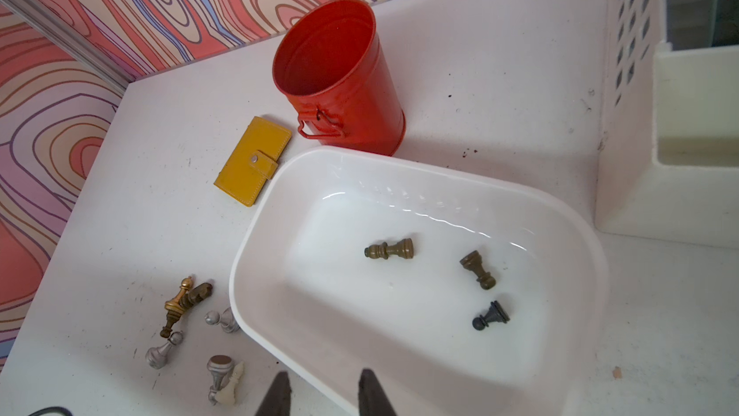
> Someone named the side of the black pawn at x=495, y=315 that the red cylindrical metal cup is on and got it wrong. Which side did they name, right or left?
right
> With pixel columns counted from the left edge, is the centre column minus the black pawn's column negative or positive?
negative
